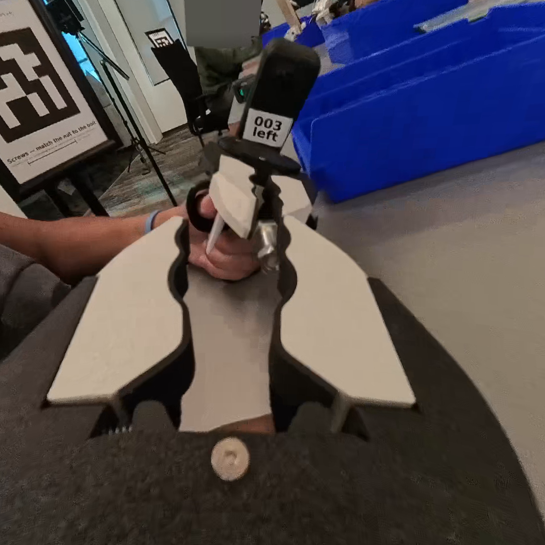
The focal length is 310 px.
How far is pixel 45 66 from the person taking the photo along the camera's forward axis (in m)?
0.485

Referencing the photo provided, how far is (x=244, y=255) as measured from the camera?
0.263m

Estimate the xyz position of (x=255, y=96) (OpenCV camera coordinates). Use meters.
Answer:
(-0.015, -0.145, 0.242)

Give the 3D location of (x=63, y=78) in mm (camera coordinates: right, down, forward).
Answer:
(-396, -368, 511)

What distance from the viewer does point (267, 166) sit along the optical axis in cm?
24.1

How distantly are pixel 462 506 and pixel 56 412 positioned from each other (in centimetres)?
7.0

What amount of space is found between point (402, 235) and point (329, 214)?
8.6cm

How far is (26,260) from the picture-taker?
25.8 centimetres

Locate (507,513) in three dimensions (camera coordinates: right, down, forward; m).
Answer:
(0.034, 0.035, 0.056)

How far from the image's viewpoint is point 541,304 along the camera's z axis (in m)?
0.216

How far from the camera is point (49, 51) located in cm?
48.6

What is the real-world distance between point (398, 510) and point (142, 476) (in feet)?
0.122

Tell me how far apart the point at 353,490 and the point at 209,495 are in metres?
0.021

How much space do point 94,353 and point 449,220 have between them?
30.7 cm

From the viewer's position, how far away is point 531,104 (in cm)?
31.0

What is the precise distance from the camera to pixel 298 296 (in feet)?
0.290

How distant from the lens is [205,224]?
232mm
